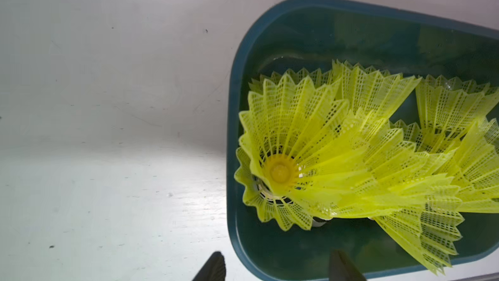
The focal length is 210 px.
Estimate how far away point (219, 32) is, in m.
0.162
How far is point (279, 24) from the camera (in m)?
0.120
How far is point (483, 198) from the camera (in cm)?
16.1
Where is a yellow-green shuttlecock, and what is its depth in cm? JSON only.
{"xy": [303, 148], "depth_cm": 13.8}
